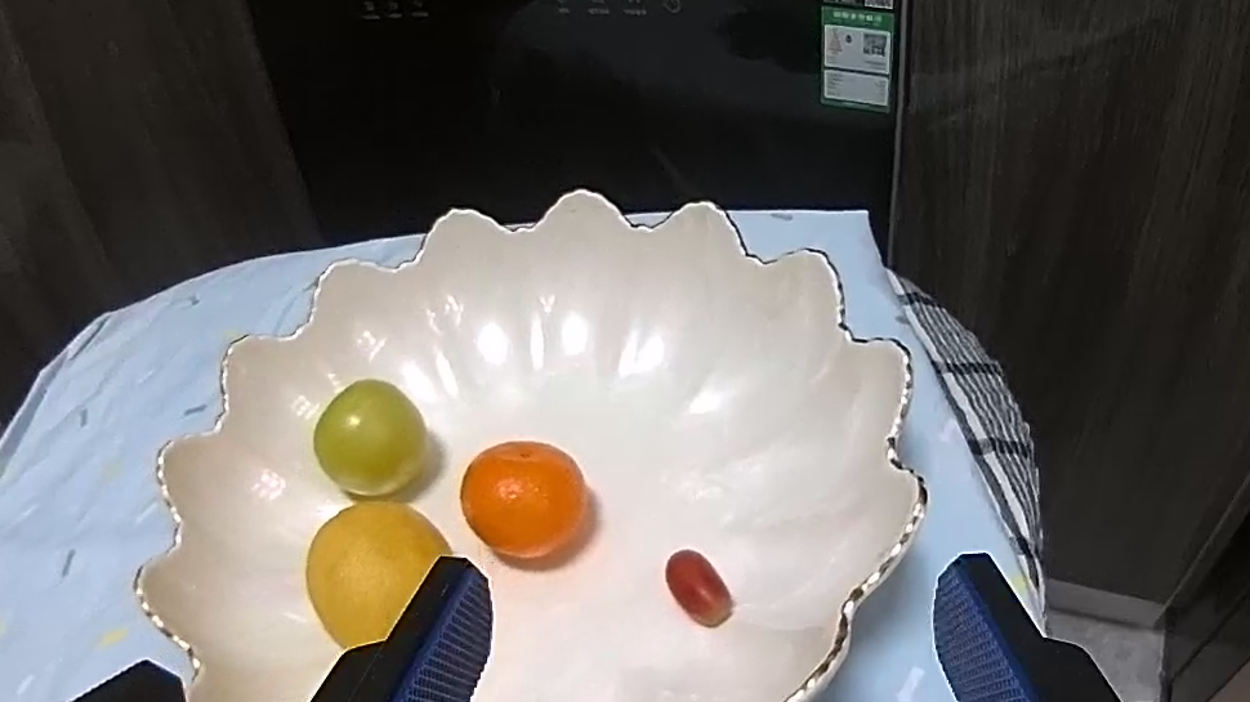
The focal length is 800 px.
Distance of the small oblong red fruit seen at 696,582 from the lens? Reply in plain English.
Answer:
It's about 26.4 cm away.
Planning a pinch grasp on the small orange seen at 523,490: how wide is it? Reply in plain English.
Answer:
About 4.7 cm across.
At what distance from the camera does the white scalloped bowl seen at 724,420 appear? Reply in plain English.
Answer:
Roughly 32.8 cm from the viewpoint.
how far away is the small orange seen at 523,490 from the camera in this shot
Reply in plain English.
Answer:
27.2 cm.
Estimate, in the real 3D scene, the distance from the small orange seen at 523,490 to the small oblong red fruit seen at 696,582. Reply in plain English.
Answer:
Just about 6.8 cm.
